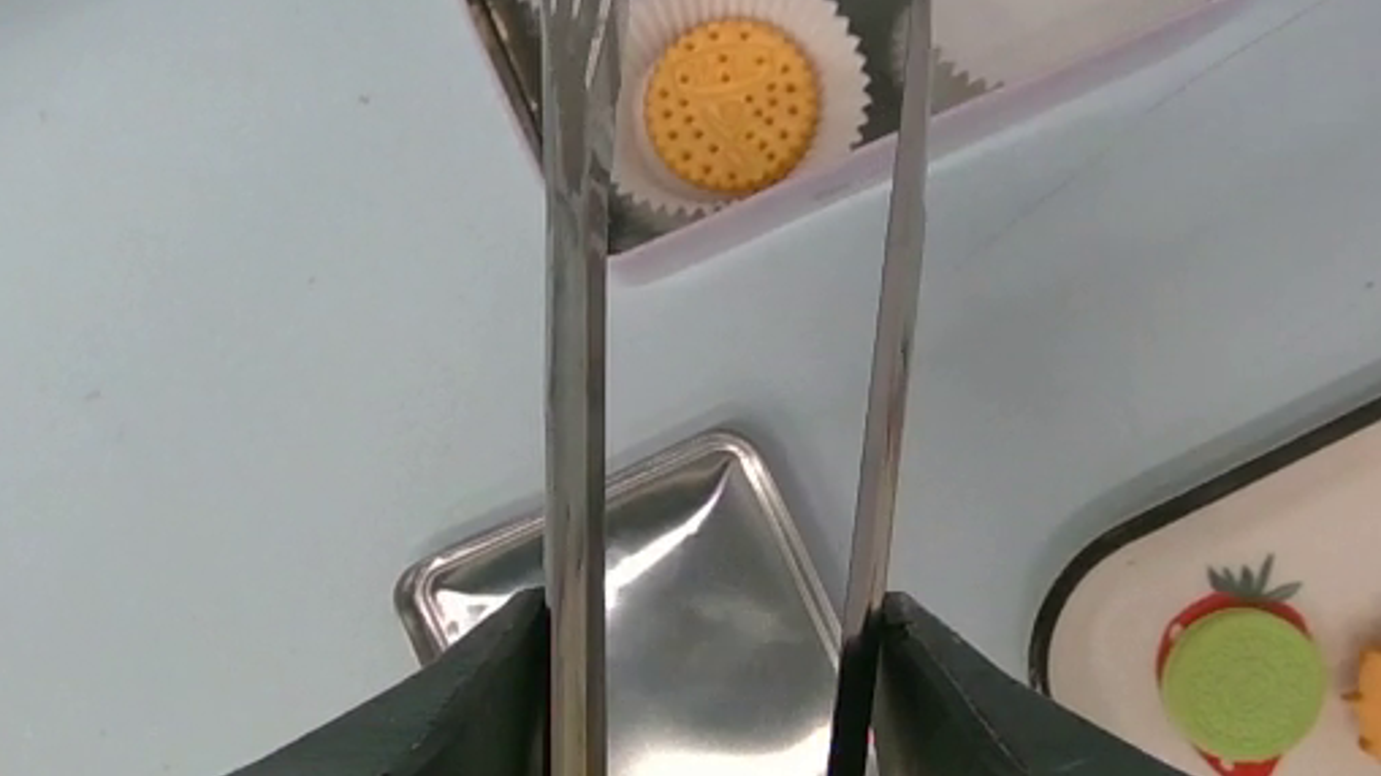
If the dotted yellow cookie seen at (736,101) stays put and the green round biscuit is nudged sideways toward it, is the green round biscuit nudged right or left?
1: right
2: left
2: left
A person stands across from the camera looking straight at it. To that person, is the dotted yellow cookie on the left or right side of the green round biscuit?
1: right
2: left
1: right
